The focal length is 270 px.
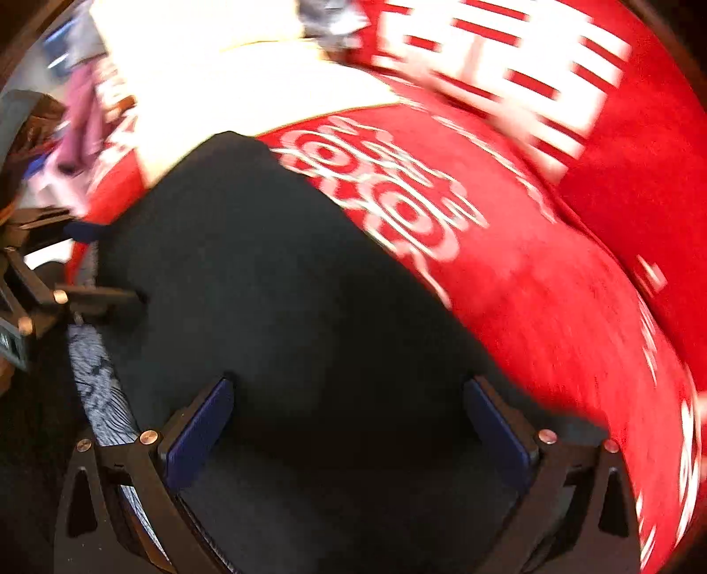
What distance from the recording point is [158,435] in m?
0.063

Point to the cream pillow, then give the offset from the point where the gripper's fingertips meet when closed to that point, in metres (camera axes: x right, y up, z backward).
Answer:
(243, 88), offset (-0.130, 0.295, -0.109)

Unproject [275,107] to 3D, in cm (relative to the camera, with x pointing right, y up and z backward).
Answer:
(-7.7, 20.2, -22.3)

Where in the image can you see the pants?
(287,287)

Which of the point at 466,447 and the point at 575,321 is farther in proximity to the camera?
the point at 575,321

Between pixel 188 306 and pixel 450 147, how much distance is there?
277 millimetres

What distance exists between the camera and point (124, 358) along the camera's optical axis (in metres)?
0.110

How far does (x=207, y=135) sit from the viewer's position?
196 millimetres

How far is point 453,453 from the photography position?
104mm

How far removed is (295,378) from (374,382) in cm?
3.4

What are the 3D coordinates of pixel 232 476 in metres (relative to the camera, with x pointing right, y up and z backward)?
(-0.053, -0.079, -0.097)

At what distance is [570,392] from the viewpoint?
0.419 ft

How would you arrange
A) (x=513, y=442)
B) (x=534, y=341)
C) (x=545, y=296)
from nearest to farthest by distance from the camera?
1. (x=513, y=442)
2. (x=534, y=341)
3. (x=545, y=296)

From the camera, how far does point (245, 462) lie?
3.93 inches

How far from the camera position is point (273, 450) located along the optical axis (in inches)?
4.05

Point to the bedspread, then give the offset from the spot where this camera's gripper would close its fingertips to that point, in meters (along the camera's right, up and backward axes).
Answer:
(530, 287), offset (0.143, 0.048, -0.054)

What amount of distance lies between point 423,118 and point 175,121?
0.289m

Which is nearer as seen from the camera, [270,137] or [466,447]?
[466,447]

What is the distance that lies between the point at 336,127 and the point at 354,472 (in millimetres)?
262

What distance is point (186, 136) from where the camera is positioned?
0.196 m

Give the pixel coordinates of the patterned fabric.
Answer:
(97,379)
